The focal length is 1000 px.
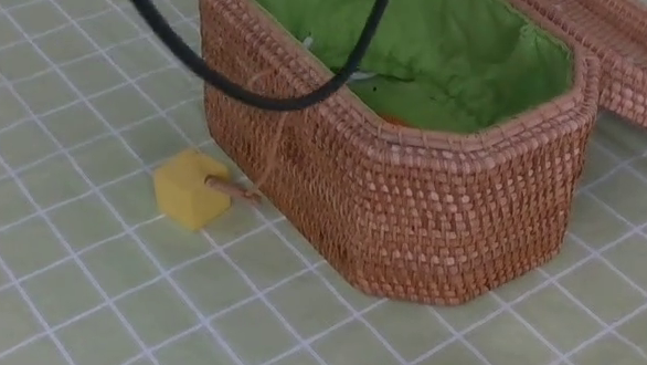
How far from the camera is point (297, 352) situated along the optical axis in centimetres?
58.2

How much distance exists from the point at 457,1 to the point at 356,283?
207 millimetres

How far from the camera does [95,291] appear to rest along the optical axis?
0.617 m

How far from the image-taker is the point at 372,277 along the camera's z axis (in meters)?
0.597

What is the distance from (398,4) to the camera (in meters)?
0.714

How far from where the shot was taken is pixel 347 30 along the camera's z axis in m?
0.728

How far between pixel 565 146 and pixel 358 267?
5.46 inches

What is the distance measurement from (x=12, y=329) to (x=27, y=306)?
18mm

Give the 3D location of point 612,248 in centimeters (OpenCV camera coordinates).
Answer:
(18.8, 4.3, 65.3)

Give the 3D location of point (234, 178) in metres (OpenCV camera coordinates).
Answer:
(-0.061, -0.003, 0.691)

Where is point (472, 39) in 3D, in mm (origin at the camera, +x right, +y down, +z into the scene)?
(99, -95, 679)

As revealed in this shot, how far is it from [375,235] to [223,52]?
6.52 inches

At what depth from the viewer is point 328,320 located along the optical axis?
60.0 centimetres

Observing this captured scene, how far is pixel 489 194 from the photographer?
0.553m

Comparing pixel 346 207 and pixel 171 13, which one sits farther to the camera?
pixel 171 13

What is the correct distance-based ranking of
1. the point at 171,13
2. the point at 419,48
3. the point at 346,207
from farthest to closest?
the point at 171,13 > the point at 419,48 > the point at 346,207

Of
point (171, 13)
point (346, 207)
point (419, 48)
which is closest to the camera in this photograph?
point (346, 207)

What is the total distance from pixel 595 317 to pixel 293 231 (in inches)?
7.81

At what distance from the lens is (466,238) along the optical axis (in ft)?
1.866

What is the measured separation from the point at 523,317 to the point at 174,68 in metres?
0.350

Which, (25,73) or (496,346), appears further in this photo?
(25,73)

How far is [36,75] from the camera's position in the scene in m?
0.785

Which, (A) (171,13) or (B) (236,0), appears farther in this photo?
(A) (171,13)
